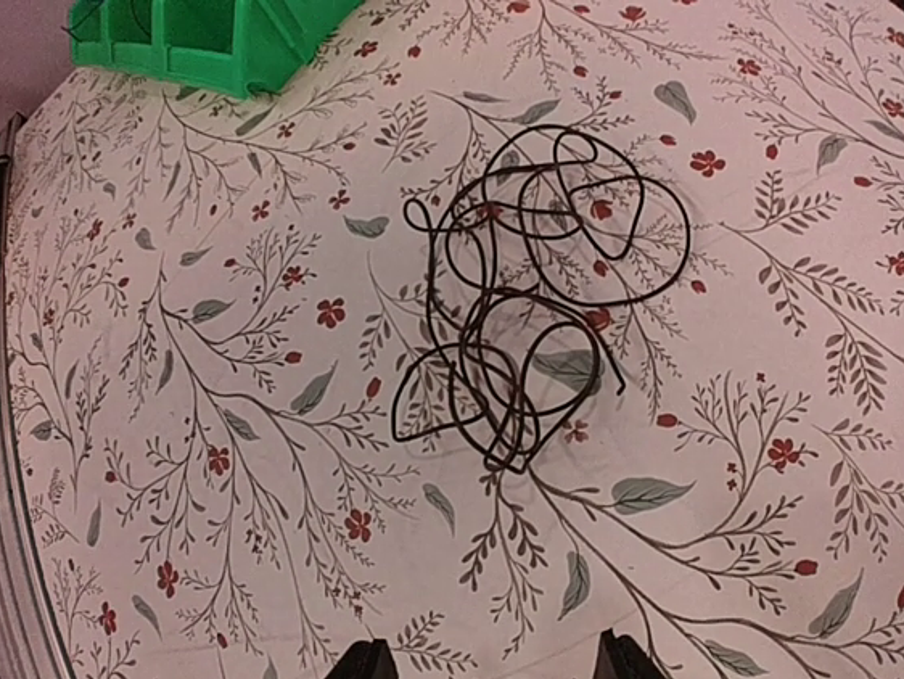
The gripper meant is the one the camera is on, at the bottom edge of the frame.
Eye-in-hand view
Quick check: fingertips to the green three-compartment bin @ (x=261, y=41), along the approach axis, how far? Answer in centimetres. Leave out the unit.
28.7

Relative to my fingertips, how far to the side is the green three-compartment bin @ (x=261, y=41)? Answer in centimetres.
14.1 to the left

